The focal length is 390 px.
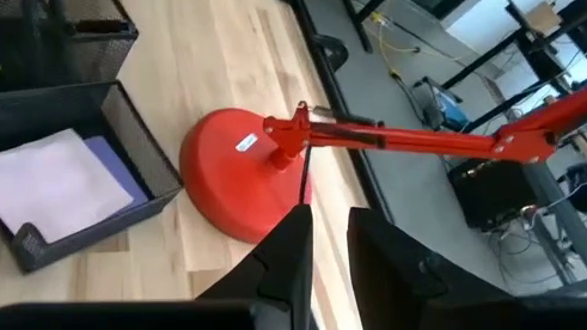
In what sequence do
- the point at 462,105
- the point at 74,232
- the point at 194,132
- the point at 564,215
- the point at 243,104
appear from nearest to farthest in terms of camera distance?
the point at 74,232, the point at 194,132, the point at 243,104, the point at 564,215, the point at 462,105

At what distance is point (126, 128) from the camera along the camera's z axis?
30.7cm

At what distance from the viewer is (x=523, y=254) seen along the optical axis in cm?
298.8

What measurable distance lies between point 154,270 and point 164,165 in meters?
0.082

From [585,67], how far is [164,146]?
3.510m

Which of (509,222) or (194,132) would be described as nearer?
(194,132)

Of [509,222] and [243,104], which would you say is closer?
[243,104]

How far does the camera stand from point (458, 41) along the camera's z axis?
4.725m

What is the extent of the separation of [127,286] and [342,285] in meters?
0.224

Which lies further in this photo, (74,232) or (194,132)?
(194,132)

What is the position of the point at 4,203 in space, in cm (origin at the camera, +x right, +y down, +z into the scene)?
(-18.0, 2.4, 24.1)

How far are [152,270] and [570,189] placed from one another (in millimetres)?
3284

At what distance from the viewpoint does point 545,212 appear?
9.222 ft

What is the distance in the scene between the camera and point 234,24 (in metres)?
0.551

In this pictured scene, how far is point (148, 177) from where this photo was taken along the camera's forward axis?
0.310 metres

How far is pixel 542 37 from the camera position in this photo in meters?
2.978

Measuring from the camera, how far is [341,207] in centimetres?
48.7

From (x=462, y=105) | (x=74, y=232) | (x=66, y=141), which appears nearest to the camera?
(x=74, y=232)

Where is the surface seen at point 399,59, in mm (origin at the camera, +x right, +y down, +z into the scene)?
(1099, -1096, 3967)

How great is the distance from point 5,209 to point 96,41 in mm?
121

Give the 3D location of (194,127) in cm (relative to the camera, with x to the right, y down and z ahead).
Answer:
(-9.8, -3.7, 38.2)

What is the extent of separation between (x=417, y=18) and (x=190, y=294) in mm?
4886

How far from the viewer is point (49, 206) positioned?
0.846 ft
